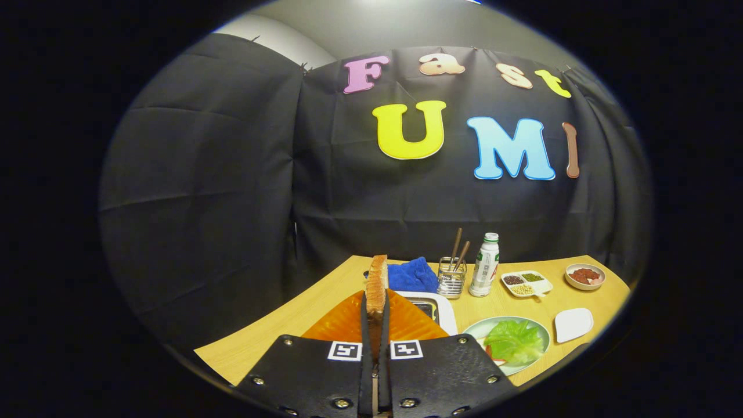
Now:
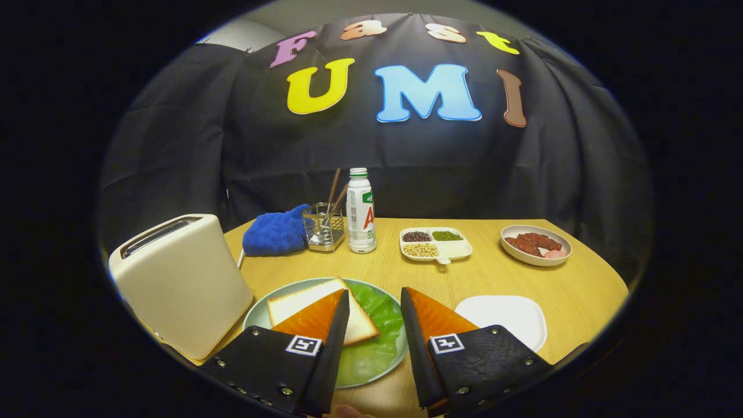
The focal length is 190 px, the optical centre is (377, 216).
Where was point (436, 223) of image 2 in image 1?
[519, 267]
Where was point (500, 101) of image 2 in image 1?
[564, 156]
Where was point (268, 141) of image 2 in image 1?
[358, 182]
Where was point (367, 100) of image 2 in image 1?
[460, 150]
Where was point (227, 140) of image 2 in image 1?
[299, 171]
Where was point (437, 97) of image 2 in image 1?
[523, 156]
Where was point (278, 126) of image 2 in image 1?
[368, 166]
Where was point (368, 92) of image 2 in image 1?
[460, 141]
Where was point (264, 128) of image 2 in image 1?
[352, 166]
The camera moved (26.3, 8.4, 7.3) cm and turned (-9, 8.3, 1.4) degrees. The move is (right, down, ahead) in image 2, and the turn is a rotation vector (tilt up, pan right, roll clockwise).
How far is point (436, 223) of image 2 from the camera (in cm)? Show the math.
In image 1: (519, 267)
Lens distortion: too large to triangulate
Estimated depth ≈ 57.0 cm
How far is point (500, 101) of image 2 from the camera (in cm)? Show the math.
In image 1: (564, 156)
Lens distortion: too large to triangulate
Estimated depth ≈ 43.9 cm
